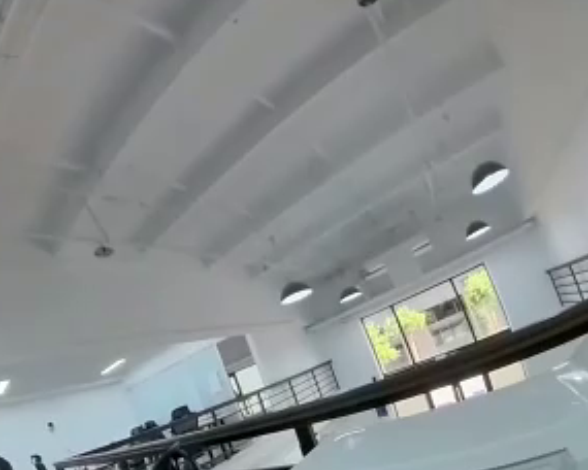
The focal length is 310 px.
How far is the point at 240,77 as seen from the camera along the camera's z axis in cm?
309.3

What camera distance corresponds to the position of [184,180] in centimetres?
389.1

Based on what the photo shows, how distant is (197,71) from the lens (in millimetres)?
2772

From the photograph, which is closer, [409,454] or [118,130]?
[409,454]

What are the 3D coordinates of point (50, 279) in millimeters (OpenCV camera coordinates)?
(-2890, 348, 3044)

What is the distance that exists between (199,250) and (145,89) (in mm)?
2994

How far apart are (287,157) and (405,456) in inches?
167.50

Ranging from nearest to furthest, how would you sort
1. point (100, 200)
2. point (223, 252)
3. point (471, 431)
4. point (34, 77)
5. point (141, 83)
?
point (471, 431) → point (34, 77) → point (141, 83) → point (100, 200) → point (223, 252)

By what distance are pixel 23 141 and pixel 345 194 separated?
4374 millimetres

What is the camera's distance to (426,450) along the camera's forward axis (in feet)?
1.008

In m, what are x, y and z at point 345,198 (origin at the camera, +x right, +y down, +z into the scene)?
(0.830, -0.588, 5.418)

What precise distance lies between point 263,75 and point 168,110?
981 mm

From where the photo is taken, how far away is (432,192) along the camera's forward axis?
579.5 cm

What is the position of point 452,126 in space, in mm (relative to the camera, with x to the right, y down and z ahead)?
(2262, -1607, 4666)

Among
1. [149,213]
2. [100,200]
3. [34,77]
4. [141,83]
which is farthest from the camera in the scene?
[149,213]

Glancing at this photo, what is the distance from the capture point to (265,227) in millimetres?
5131

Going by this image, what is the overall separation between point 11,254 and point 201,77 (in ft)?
9.527

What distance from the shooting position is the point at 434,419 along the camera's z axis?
1.336 feet

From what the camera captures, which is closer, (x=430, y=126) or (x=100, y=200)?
(x=100, y=200)

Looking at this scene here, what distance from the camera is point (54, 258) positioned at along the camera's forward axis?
10.601ft

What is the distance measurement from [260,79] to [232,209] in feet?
6.657

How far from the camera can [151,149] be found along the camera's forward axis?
10.525 ft
